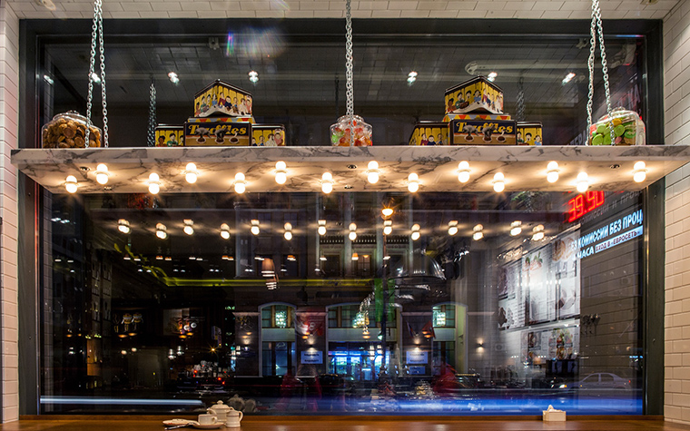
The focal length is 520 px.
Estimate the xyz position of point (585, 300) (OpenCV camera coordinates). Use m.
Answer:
(1.67, 0.59, 3.64)

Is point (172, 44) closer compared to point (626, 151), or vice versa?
point (626, 151)

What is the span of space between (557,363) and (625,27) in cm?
240

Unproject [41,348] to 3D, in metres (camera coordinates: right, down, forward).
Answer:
(-2.04, 0.90, 3.51)

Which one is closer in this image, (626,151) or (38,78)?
(626,151)

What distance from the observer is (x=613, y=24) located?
3.69 metres

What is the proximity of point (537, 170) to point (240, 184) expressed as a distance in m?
1.57

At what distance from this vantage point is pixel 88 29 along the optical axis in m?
3.74

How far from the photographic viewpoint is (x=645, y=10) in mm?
3568

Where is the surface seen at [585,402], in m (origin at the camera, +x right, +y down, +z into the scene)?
(1.64, 1.27, 3.56)

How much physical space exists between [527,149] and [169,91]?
2610 millimetres

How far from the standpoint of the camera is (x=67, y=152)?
258cm

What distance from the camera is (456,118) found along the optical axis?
9.05 ft

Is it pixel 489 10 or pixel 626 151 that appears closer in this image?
pixel 626 151

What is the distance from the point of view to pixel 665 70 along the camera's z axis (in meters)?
3.59

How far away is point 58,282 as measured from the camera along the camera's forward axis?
3.62 m

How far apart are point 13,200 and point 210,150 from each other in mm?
1726

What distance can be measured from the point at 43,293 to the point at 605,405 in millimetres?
3875

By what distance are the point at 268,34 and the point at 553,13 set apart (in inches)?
79.4

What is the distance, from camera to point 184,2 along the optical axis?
3543 millimetres

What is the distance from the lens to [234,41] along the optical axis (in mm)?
3807
